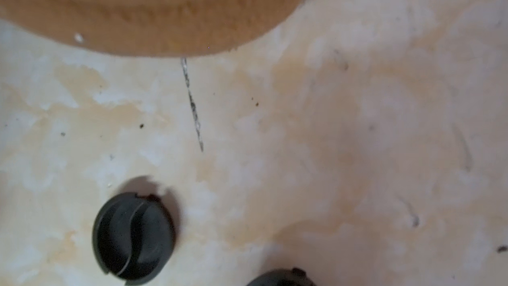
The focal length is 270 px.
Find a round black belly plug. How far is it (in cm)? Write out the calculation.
Position in the image: (133, 233)
Edges: (92, 239), (175, 239)
Apparent size = 175 - 92 = 83 px
True size ≈ 3.7 cm
Depth = focal length × true size / apparent size = 270 × 3.7 / 83 = 12.0 cm
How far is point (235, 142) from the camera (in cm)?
11.8
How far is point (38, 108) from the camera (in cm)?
13.5
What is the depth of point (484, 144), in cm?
10.2
